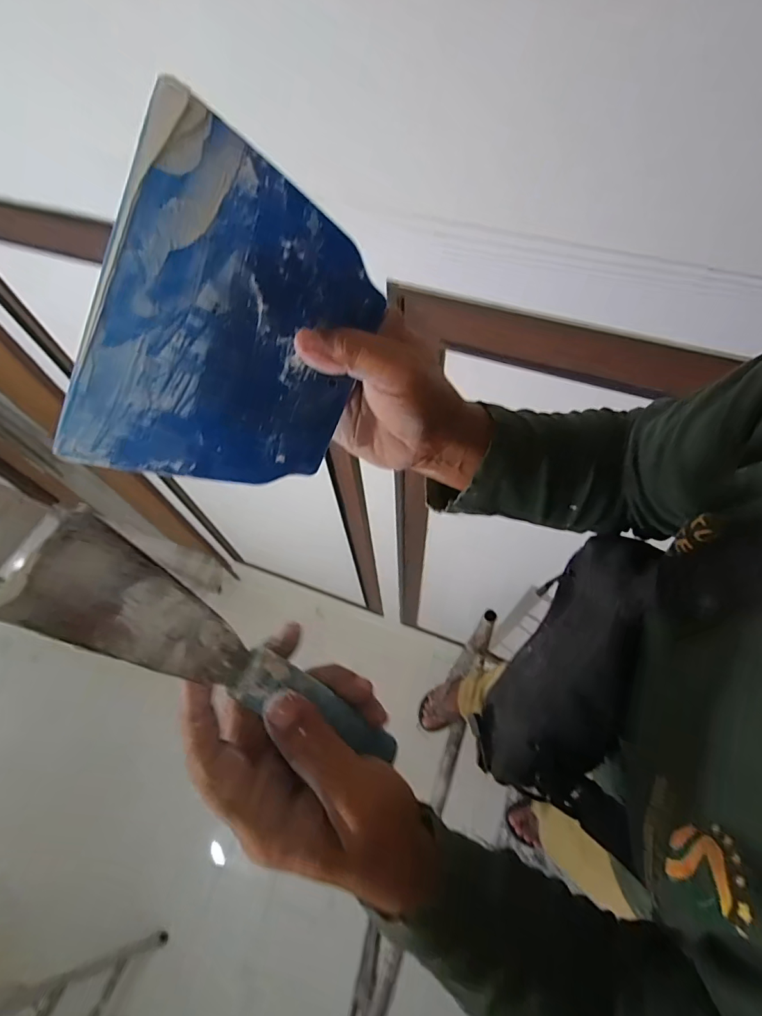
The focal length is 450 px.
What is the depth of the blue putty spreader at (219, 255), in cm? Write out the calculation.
Endpoints: (181, 81), (70, 461)
Actual size ≈ 20.4 cm
Apparent size = √((181 − 70)² + (461 − 81)²) = 396 px
Depth = focal length × actual size ÷ apparent size = 450 × 20.4 ÷ 396 = 23.2 cm
